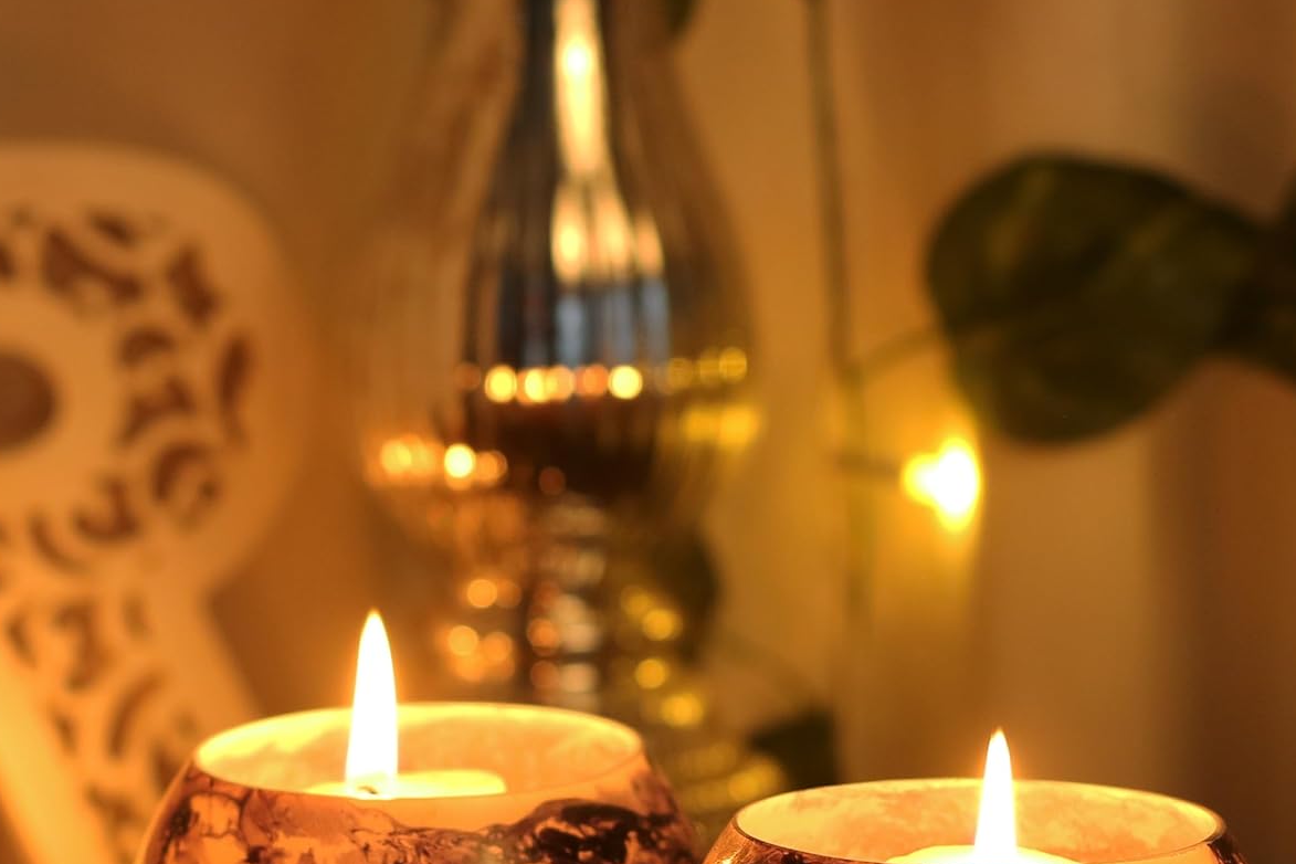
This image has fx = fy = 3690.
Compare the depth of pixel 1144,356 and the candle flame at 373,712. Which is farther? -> Looks like pixel 1144,356.
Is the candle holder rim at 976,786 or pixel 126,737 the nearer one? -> The candle holder rim at 976,786 is closer to the camera.
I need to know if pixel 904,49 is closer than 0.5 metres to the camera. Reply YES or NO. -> NO
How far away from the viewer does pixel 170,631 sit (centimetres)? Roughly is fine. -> Roughly 83 centimetres from the viewpoint.
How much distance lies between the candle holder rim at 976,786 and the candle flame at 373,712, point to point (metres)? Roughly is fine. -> Somewhere around 0.11 metres.
